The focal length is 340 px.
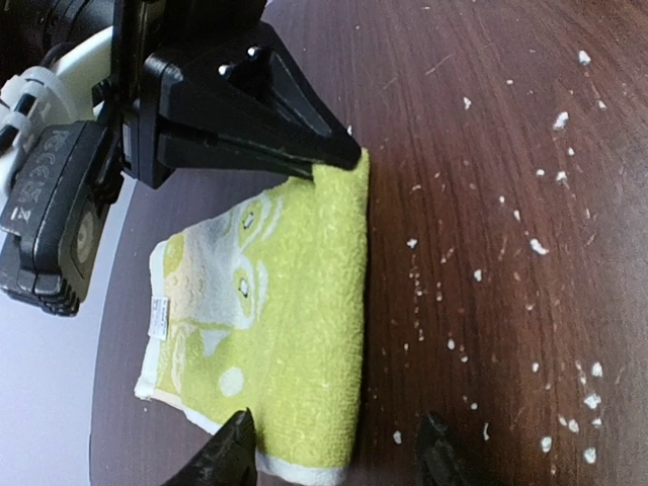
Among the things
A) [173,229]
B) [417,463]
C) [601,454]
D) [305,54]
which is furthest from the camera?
[173,229]

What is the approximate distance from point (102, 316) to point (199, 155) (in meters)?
0.491

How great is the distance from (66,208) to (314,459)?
103mm

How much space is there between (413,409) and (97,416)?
0.480m

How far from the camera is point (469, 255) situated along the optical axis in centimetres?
10.5

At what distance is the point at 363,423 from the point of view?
0.111 m

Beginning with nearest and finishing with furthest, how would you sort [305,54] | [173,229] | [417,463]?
[417,463] → [305,54] → [173,229]

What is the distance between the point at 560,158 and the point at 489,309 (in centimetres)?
5.5

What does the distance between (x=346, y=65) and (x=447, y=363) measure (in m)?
0.182

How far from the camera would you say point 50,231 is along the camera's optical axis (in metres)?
0.063

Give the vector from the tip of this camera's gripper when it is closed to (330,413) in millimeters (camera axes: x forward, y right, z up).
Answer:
(8, -2, 2)

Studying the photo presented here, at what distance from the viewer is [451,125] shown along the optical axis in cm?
12.6

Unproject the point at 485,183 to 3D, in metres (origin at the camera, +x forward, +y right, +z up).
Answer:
(0.109, 0.053, 0.024)

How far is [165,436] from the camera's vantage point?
0.677ft

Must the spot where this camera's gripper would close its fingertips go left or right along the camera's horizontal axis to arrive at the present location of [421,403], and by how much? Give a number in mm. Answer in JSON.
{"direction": "right", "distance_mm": 27}

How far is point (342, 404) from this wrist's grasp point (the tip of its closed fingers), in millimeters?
11

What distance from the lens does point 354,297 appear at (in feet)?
0.382

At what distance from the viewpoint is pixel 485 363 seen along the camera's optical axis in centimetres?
9.0

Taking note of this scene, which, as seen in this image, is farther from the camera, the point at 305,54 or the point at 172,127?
the point at 305,54

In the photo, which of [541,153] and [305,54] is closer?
[541,153]

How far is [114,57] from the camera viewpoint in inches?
3.65

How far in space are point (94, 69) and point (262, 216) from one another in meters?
0.105

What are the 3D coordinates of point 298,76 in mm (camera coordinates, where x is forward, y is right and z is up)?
(131, -15, 75)

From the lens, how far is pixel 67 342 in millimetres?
413

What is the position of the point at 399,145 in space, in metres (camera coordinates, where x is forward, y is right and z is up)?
(0.141, 0.029, 0.047)

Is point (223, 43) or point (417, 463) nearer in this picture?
point (417, 463)

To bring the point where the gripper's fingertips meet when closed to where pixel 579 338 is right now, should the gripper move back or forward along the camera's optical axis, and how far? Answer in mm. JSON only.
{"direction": "back", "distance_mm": 19}
